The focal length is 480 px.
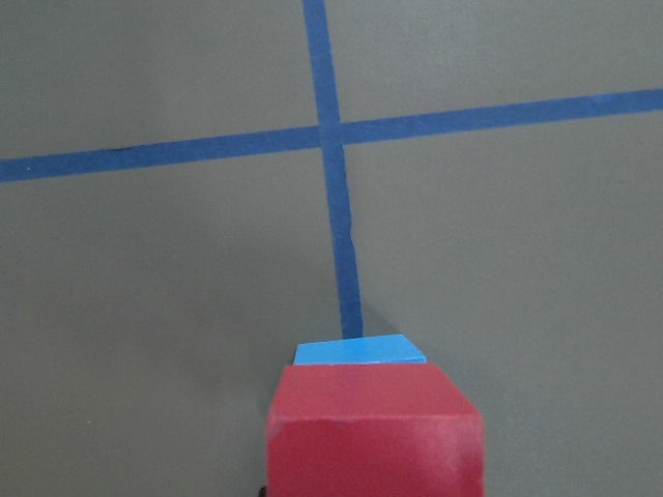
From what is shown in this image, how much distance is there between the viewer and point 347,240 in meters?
0.219

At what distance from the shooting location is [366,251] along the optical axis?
219 mm

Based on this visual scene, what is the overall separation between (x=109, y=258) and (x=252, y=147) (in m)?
0.081

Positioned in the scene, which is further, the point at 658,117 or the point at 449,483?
the point at 658,117

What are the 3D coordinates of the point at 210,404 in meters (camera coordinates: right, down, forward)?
(-0.055, 0.070, 0.218)

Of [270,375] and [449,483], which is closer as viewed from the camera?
[449,483]

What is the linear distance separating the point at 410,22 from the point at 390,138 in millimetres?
54

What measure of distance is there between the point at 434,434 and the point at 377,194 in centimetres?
12.9

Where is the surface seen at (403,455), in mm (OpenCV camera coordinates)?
(16, 47, 109)

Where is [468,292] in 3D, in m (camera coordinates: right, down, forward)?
(0.063, 0.019, 0.220)

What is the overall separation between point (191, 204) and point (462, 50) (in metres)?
0.142

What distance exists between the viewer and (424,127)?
219 mm

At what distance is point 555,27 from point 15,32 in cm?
24.6

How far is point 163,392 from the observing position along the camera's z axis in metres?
0.217

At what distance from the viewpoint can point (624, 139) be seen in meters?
0.222

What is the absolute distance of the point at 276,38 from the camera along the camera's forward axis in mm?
218

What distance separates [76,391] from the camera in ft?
0.709

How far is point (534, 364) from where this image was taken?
0.724 ft

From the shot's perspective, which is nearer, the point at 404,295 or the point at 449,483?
the point at 449,483

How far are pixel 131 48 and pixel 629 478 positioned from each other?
302 mm

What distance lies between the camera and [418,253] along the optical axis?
0.720ft
